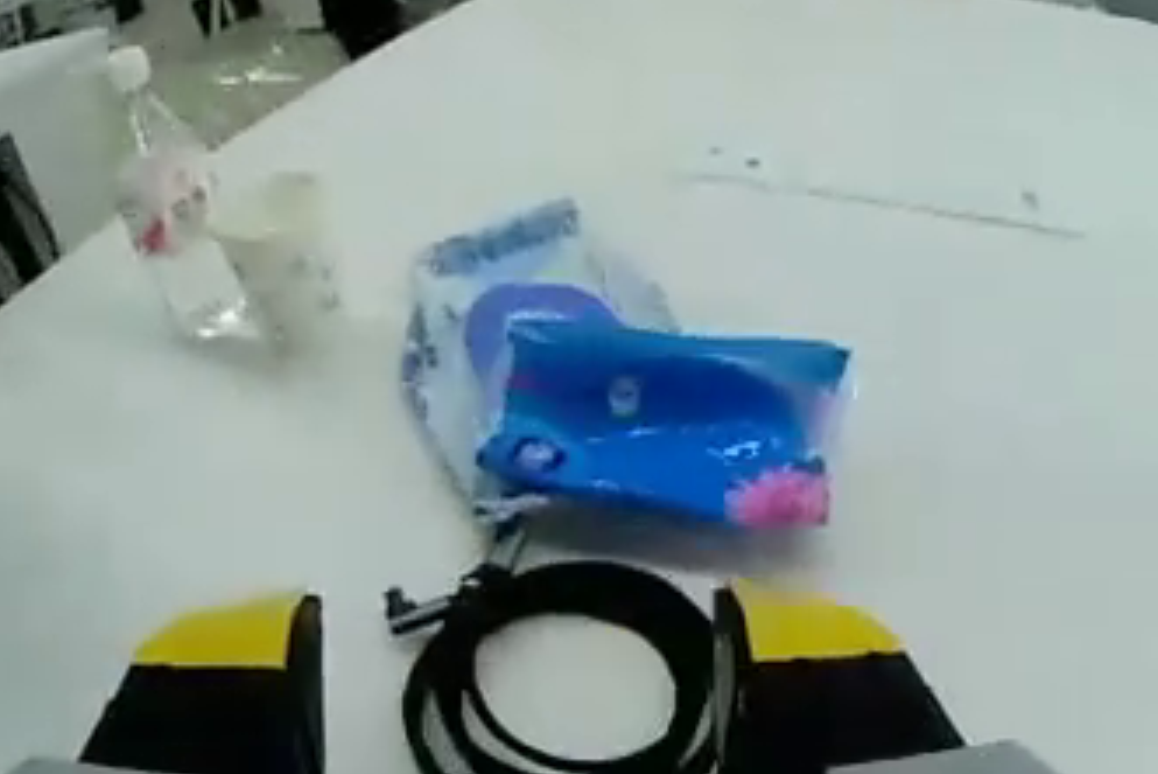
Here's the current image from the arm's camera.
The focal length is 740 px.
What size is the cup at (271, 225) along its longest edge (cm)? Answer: 9.1 cm
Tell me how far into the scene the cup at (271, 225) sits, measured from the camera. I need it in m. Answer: 0.356 m
